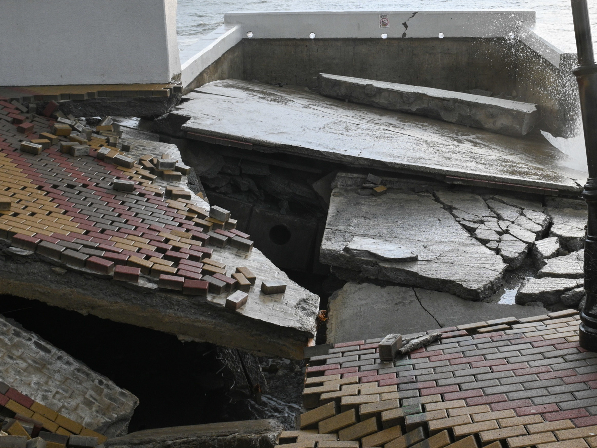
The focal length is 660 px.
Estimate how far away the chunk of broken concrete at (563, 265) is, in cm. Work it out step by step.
Edges: (538, 271), (583, 272)
Actual span ≈ 36.1 cm
Apparent span = √((583 − 538)² + (272 − 271)²) = 45 px
Depth = focal length × actual span ÷ apparent span = 660 × 36.1 ÷ 45 = 529.5 cm
